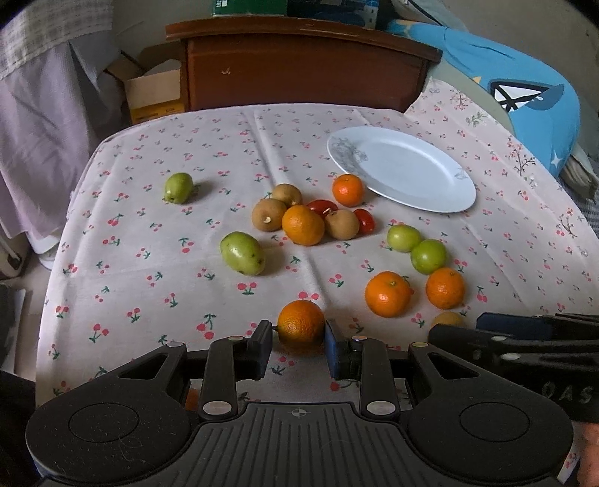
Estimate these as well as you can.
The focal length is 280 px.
Input: Tell me if the oval green fruit is wider than 20 millimeters. Return a boolean.
Output: true
Input: hey which is further back, the open cardboard box or the counter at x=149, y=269
Output: open cardboard box
Input: Measure the straight-line distance from the dark wooden cabinet at x=299, y=71 to the open cardboard box at x=149, y=93. Answer in millimeters.
Output: 312
